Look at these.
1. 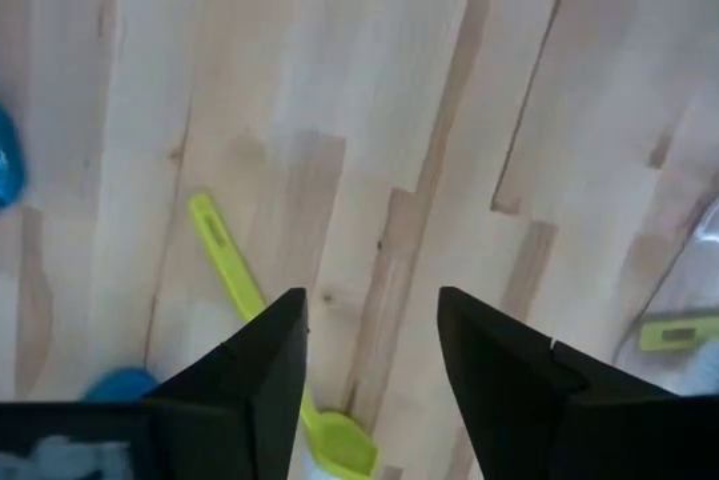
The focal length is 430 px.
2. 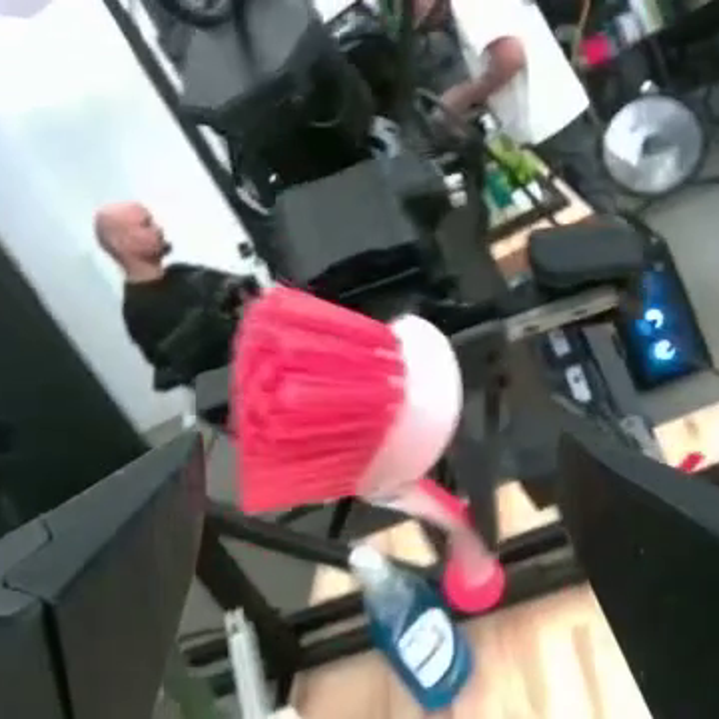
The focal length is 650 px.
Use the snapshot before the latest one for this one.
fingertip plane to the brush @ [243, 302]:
12 cm
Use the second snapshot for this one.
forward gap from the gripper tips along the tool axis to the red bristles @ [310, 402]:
3 cm
